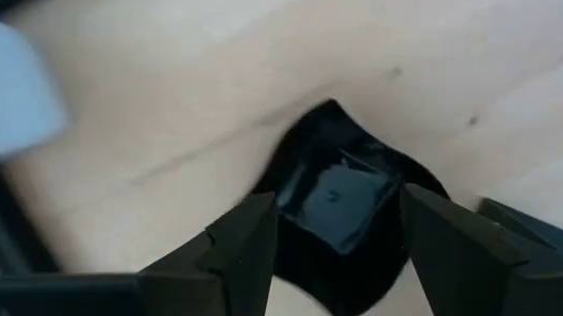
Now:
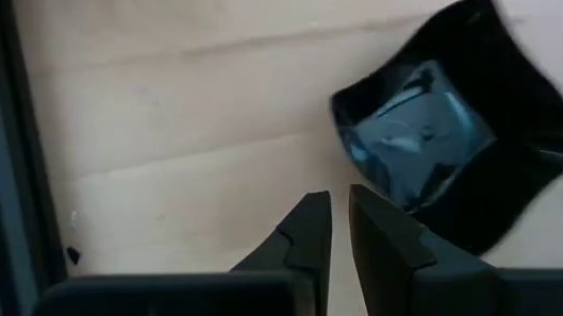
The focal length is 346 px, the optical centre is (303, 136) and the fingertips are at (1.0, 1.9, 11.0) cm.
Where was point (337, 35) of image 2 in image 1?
[234, 138]
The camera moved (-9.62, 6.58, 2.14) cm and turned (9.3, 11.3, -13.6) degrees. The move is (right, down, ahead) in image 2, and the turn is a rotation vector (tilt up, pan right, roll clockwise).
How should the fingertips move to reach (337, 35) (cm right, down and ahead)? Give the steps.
Match in image 1: (234, 138)
Lens distortion: small
With the camera's turn undone = (234, 138) rotated by (-9.3, -11.3, 13.6) degrees = (153, 170)
Parallax in x = 153 - 337 = -184 px
Pixels from centre = 153 - 303 = -150 px
Depth = (focal length · move right - pixels from centre · move ahead) / parallax = (346 · (-9.62) - (-150) · 2.14) / (-184) = (-3328.52 - (-321)) / (-184) = -3007.52 / (-184) = 16.3 cm
Right of the camera = (x - centre x) · depth / focal length = (337 - 303) · 16.3 / 346 = 1.6 cm
Down from the camera = (y - centre y) · depth / focal length = (35 - 136) · 16.3 / 346 = -4.8 cm
Offset = (right, down, depth) - fingertips = (1.6, -4.8, 16.3) - (1.0, 1.9, 11.0) = (0.6, -6.7, 5.3) cm
Would closing now pinch that exact spot? no
